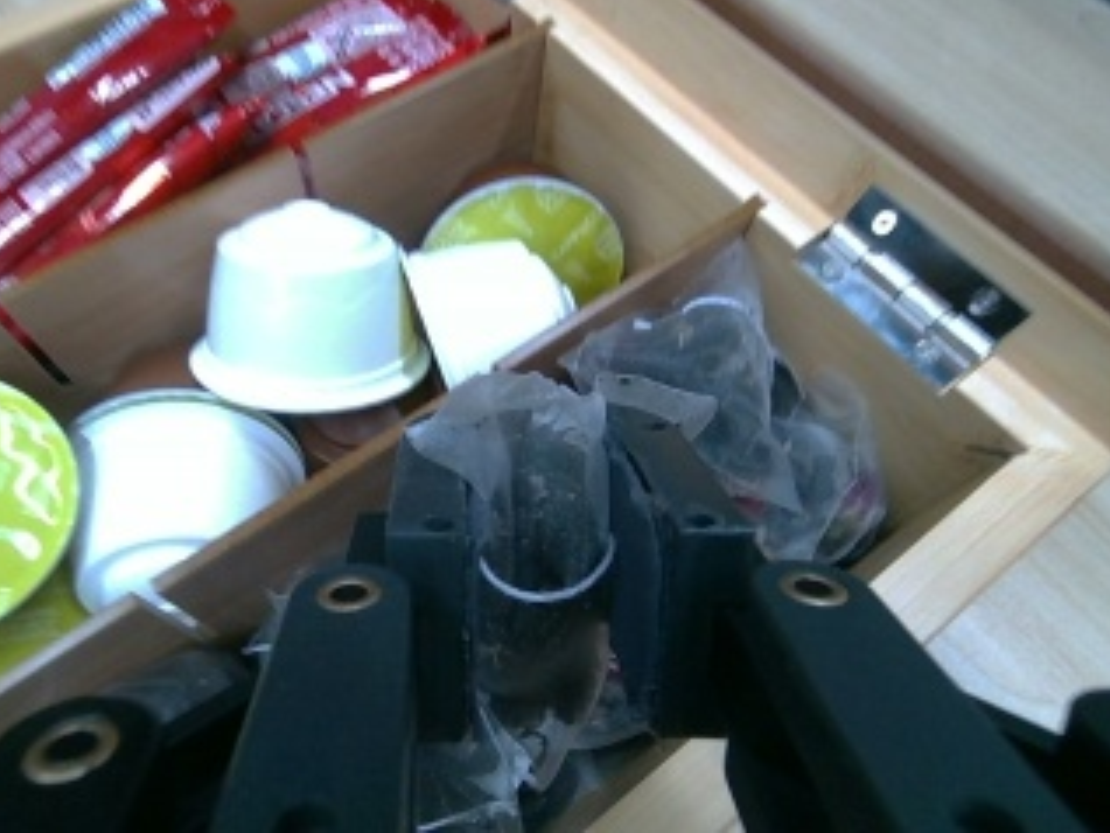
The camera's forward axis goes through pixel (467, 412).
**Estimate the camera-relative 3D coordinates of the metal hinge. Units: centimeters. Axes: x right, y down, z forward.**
(8.5, -2.7, 15.1)

